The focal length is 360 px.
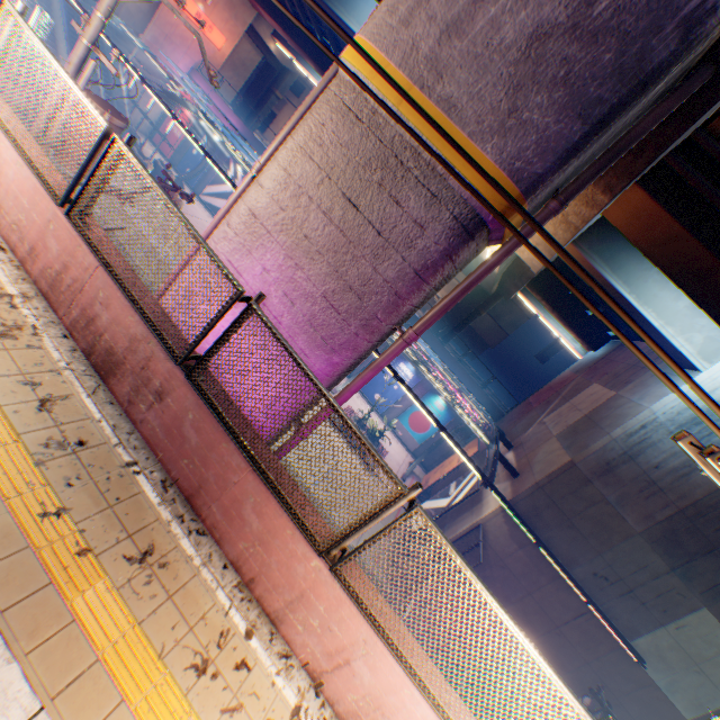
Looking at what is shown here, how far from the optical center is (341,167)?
495 centimetres

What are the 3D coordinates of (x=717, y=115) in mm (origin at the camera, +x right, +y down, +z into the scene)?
(6721, -4604, 6773)

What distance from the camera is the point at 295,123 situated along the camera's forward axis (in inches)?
218

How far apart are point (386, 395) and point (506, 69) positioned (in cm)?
2379

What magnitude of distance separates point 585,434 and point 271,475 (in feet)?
45.4

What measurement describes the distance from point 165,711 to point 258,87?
48.7 meters

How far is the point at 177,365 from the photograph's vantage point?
3941 millimetres

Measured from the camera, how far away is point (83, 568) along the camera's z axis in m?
3.05

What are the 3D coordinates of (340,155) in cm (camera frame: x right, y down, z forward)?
(-27, -280, 495)

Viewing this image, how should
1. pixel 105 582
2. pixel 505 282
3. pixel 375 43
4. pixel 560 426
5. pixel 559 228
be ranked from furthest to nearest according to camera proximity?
pixel 505 282 → pixel 560 426 → pixel 559 228 → pixel 375 43 → pixel 105 582

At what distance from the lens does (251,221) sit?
5.46 metres

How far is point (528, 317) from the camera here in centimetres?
4266

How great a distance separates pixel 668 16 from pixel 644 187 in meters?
4.41

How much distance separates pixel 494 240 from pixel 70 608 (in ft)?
20.0

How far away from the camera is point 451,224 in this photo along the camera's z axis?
4582 mm

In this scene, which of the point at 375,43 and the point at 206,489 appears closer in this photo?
the point at 206,489

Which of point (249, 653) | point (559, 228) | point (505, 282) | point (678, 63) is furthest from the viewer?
point (505, 282)

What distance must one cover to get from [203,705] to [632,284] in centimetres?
1478

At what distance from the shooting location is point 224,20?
29078 mm

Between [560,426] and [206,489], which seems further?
[560,426]

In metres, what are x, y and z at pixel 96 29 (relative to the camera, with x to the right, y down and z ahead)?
(-4.91, -6.14, 6.70)

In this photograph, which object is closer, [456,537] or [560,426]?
[456,537]

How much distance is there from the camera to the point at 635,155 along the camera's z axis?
5.80 metres
